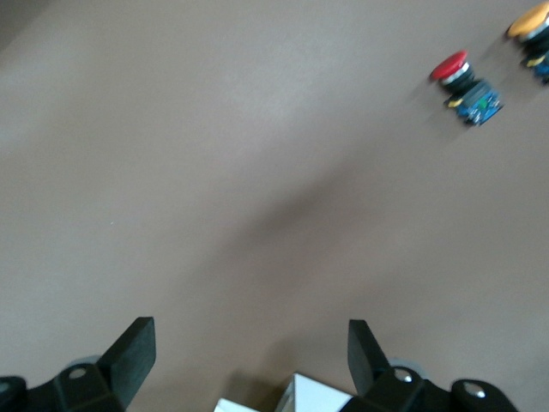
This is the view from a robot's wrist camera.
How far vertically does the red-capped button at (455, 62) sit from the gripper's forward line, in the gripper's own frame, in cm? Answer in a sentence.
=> Measured in the wrist cam image, the red-capped button at (455, 62)'s vertical distance from the end effector's aim line is 19.2 centimeters up.
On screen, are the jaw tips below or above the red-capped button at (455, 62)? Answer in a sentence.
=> In the photo, the jaw tips are below the red-capped button at (455, 62).
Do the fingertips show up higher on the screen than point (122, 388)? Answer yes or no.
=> Yes.
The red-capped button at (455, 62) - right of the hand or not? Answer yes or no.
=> Yes.
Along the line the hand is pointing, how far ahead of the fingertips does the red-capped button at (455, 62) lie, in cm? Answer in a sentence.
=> Projected onto the approach axis, the distance from the fingertips to the red-capped button at (455, 62) comes to 21.1 centimeters.
